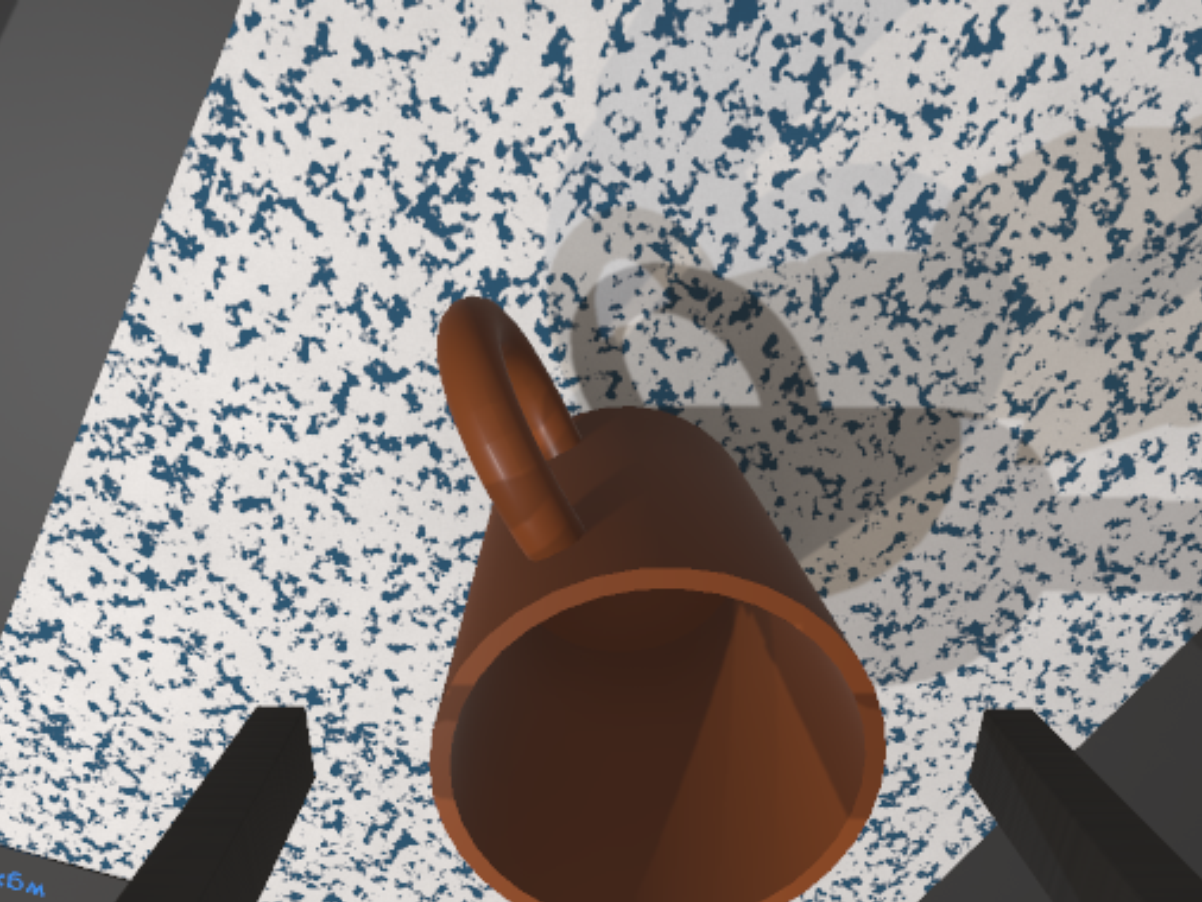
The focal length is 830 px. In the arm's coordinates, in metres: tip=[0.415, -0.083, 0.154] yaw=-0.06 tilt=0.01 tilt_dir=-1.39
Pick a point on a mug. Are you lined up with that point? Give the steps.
Mug: at (642, 694)
Where the gripper would land: (613, 519)
Offset right in the image ≈ 0.007 m
Offset up in the image ≈ -0.037 m
Image right, in the arm's axes = (cos(yaw), sin(yaw)) = (cos(-0.06), sin(-0.06)) = (0.998, -0.060)
Image up, in the arm's axes = (-sin(yaw), cos(yaw)) = (0.060, 0.998)
Move = offset right × image right + offset up × image up = 0.007 × (0.998, -0.060) + (-0.037) × (0.060, 0.998) = (0.005, -0.037) m
Target = tip + move = (0.415, -0.083) + (0.005, -0.037) = (0.420, -0.120) m
Distance to move = √(0.005² + (-0.037)²) = 0.037 m
Lined up (within 0.02 m)? 0.037 ≥ 0.02, so no
